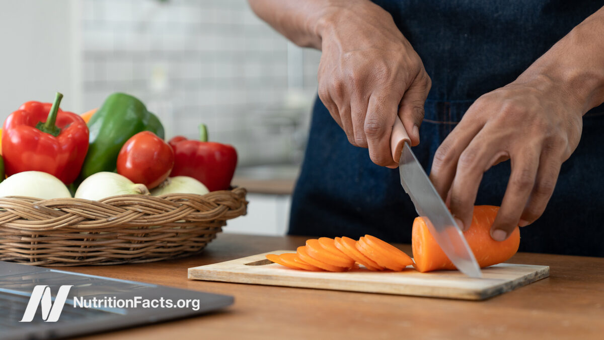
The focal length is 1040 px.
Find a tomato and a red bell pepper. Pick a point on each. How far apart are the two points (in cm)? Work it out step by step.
Tomato: at (145, 159), depth ≈ 108.8 cm
Red bell pepper: at (204, 160), depth ≈ 117.9 cm
Offset across the image ≈ 5.3 cm
Depth offset = 117.9 - 108.8 = 9.1 cm
Straight-line distance = √(offset across the image² + depth offset²) = √(5.3² + 9.1²) = 10.5 cm
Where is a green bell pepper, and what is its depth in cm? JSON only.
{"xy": [116, 131], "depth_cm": 115.1}
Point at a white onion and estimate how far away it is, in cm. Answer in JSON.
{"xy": [108, 186], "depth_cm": 105.8}
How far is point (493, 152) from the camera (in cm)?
93.3
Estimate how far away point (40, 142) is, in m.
1.083
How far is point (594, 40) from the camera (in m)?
1.009
